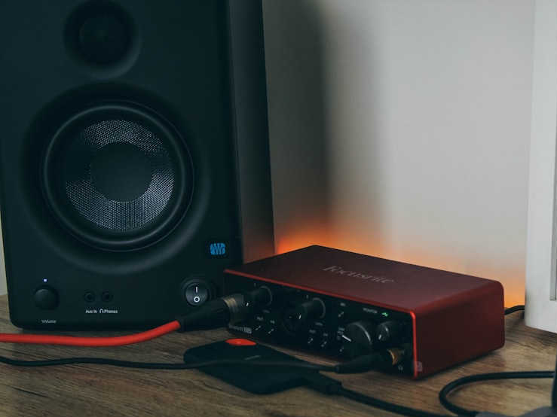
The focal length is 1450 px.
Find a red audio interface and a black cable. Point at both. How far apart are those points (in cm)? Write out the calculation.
Red audio interface: pixel (369, 307), depth ≈ 83.9 cm
Black cable: pixel (394, 408), depth ≈ 78.4 cm
Gap in the image plane ≈ 5.4 cm
Depth gap = 83.9 − 78.4 = 5.5 cm
Total distance = √(gap in the image plane² + depth gap²) = √(5.4² + 5.5²) = 7.7 cm
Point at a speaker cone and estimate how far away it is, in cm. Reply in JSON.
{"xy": [117, 177], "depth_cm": 93.2}
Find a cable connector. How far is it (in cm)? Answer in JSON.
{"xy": [374, 360], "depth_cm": 81.7}
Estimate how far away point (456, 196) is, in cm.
99.3
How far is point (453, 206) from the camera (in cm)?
99.6
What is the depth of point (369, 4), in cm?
100.4
